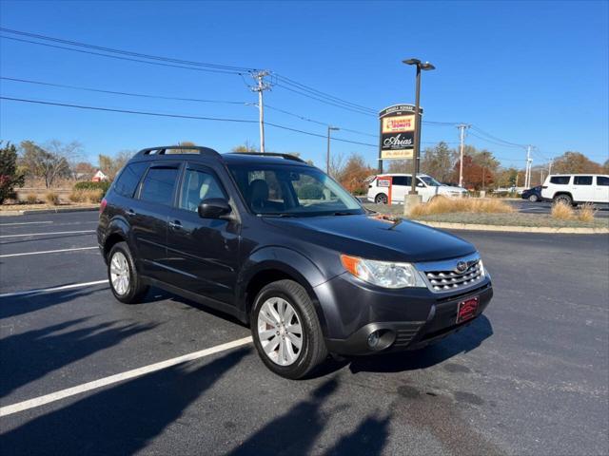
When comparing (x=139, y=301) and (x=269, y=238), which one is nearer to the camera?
(x=269, y=238)

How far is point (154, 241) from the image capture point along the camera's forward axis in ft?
15.4

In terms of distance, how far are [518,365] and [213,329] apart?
9.58 ft

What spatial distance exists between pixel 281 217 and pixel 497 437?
2.27 m

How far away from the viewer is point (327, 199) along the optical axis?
15.0 ft

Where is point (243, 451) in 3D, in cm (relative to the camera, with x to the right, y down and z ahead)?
(-36, 130, 251)

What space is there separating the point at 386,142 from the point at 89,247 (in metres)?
19.0

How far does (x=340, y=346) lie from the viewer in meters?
3.04

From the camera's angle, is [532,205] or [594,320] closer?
[594,320]

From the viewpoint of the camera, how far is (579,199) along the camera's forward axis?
78.0 ft

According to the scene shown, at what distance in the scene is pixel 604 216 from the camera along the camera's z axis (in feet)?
61.5

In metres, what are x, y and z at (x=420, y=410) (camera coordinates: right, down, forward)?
(0.80, 1.27, 3.01)

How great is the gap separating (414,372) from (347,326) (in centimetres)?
103

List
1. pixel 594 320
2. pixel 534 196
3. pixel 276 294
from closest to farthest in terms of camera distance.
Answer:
1. pixel 276 294
2. pixel 594 320
3. pixel 534 196

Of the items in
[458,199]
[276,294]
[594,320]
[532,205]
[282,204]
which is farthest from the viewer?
[532,205]

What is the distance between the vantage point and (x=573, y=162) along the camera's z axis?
240 ft

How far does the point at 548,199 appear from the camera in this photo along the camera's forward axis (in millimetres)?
25297

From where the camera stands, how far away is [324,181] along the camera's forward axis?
495 cm

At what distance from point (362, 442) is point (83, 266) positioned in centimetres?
666

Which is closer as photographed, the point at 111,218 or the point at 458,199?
the point at 111,218

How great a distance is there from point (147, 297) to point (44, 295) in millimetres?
1358

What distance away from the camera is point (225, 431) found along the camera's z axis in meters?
2.70

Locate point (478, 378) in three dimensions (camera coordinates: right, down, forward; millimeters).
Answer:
(1416, 1230, 3523)
